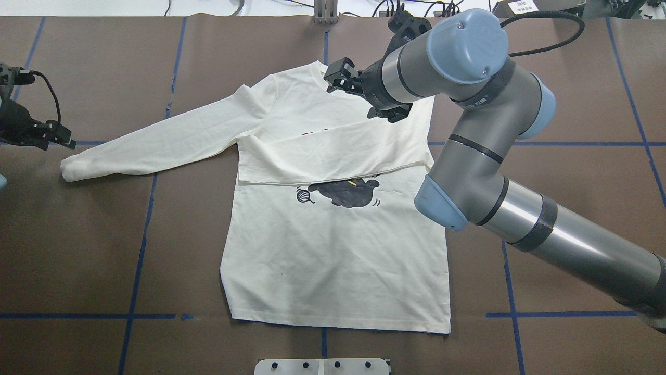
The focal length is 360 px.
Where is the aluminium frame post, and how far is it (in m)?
(325, 11), 0.990 m
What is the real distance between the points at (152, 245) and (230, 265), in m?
0.182
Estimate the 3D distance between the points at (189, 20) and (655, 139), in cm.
127.2
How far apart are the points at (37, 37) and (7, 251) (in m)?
0.604
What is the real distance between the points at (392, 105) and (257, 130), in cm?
45.2
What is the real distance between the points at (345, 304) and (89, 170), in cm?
65.9
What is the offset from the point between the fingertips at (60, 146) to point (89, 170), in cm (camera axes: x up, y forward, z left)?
-5.6, -0.5, -7.2
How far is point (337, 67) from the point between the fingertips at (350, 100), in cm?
10.6
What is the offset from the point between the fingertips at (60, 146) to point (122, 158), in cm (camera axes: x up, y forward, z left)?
-2.6, 3.3, -12.5
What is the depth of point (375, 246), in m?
0.807
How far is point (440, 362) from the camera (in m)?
0.730
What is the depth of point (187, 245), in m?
0.803
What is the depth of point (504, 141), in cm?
44.8
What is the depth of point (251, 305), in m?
0.757
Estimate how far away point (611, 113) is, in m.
0.938
